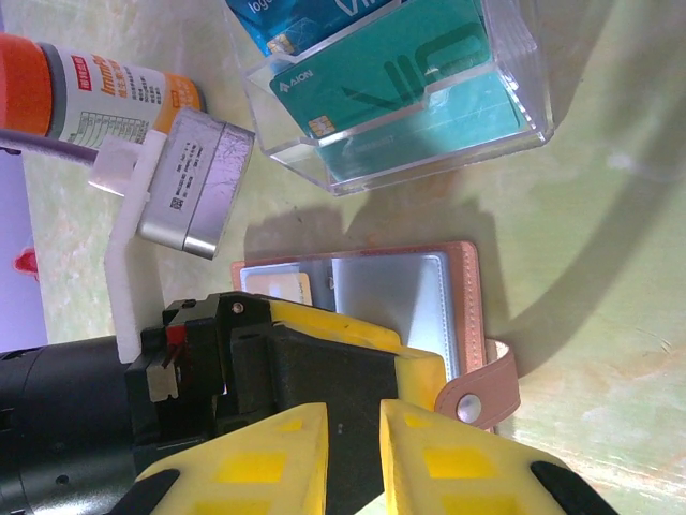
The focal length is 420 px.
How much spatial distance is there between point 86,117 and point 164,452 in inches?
7.65

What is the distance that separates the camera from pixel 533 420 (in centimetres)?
16.4

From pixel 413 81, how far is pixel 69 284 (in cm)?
48.8

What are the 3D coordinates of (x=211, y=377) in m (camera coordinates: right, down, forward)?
(-0.041, 0.037, 0.128)

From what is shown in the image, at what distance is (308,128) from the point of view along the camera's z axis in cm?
18.2

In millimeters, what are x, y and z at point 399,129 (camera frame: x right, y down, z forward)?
(21, -50, 162)

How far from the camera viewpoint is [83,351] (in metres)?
0.138

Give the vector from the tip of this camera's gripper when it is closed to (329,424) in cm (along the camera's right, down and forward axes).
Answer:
(-0.6, 1.0, 2.3)

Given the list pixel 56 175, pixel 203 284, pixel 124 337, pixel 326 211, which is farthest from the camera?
pixel 56 175

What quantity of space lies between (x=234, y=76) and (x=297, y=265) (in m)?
0.127

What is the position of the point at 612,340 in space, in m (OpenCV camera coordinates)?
(0.093, 0.029, 0.144)

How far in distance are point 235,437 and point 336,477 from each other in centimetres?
5.4

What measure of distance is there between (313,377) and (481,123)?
107 mm

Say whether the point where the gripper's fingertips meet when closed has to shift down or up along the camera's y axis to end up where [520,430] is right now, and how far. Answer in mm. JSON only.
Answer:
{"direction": "down", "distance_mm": 34}

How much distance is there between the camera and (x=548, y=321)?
157 millimetres

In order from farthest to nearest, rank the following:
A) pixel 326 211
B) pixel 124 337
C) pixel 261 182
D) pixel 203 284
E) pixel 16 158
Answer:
pixel 16 158 → pixel 203 284 → pixel 261 182 → pixel 326 211 → pixel 124 337

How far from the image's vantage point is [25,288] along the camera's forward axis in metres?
0.605

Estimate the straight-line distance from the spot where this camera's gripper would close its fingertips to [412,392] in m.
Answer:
0.035

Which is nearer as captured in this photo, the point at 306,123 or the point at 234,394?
the point at 234,394

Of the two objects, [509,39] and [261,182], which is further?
[261,182]

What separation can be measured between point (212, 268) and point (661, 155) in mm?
254

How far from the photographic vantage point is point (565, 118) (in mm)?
145

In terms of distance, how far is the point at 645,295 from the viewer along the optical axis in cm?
13.7

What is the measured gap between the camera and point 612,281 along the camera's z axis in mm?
142

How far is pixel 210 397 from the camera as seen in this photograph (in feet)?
0.420

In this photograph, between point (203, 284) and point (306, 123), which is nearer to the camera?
point (306, 123)

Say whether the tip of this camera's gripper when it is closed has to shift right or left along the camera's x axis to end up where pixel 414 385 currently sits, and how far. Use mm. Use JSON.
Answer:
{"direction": "right", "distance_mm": 18}
